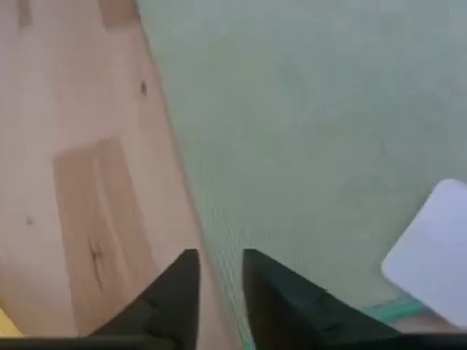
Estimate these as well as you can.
Input: Is the white tag @ column 453, row 253 located on the left relative to the gripper in this image?
Output: no
